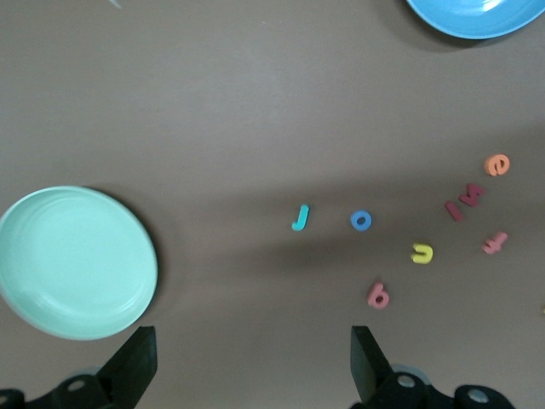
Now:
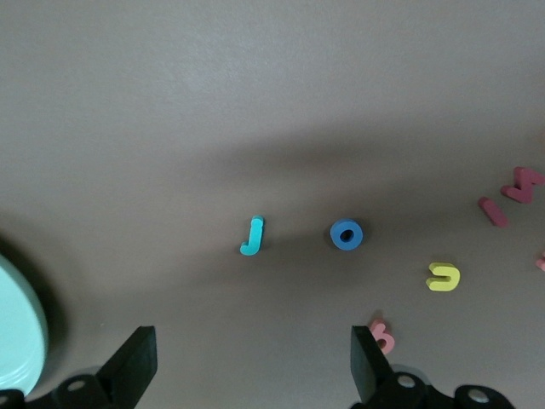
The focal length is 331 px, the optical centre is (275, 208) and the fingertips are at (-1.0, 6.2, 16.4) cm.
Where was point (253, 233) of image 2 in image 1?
[301, 215]
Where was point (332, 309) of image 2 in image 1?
[348, 272]
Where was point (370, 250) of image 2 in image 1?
[375, 231]
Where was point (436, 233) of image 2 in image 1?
[418, 222]
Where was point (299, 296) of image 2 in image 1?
[327, 261]
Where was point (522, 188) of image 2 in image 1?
[471, 197]
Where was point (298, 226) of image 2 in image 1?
[330, 212]
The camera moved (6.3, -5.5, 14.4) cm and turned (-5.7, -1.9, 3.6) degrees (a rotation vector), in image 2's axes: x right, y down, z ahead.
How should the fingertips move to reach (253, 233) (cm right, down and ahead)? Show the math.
Same point in image 1: (301, 215)
Lens distortion: small
Corrected for the turn = (301, 215) rotated by (5.7, 1.9, -3.6) degrees = (312, 180)
Shift in x = 312 - 253 = 59 px
Pixels from centre = 312 - 275 = 37 px
Depth = (focal length * move right - pixels from centre * move ahead) / shift = (331 * 6.3 - 37 * 14.4) / 59 = (2085.3 - 532.8) / 59 = 1552.5 / 59 = 26.3 cm
Right of the camera = (x - centre x) * depth / focal length = (253 - 275) * 26.3 / 331 = -1.7 cm
Down from the camera = (y - centre y) * depth / focal length = (233 - 208) * 26.3 / 331 = 2.0 cm
From the fingertips = (right, down, depth) - fingertips = (-1.7, 2.0, 26.3) - (-1.0, 6.2, 16.4) = (-0.7, -4.2, 9.9) cm
Would the fingertips close on that exact spot? no
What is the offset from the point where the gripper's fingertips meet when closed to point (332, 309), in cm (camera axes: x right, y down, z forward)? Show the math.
Same point in image 1: (348, 272)
Lens distortion: small
Corrected for the turn = (348, 272) rotated by (5.7, 1.9, -3.6) degrees = (361, 234)
Shift in y = 234 - 309 = -75 px
Pixels from centre = 234 - 208 = 26 px
Depth = (focal length * move down - pixels from centre * move ahead) / shift = (331 * (-5.5) - 26 * 14.4) / (-75) = (-1820.5 - 374.4) / (-75) = -2194.9 / (-75) = 29.3 cm
Right of the camera = (x - centre x) * depth / focal length = (332 - 275) * 29.3 / 331 = 5.0 cm
Down from the camera = (y - centre y) * depth / focal length = (309 - 208) * 29.3 / 331 = 8.9 cm
From the fingertips = (right, down, depth) - fingertips = (5.0, 8.9, 29.3) - (-1.0, 6.2, 16.4) = (6.0, 2.7, 12.9) cm
Would the fingertips close on that exact spot? no
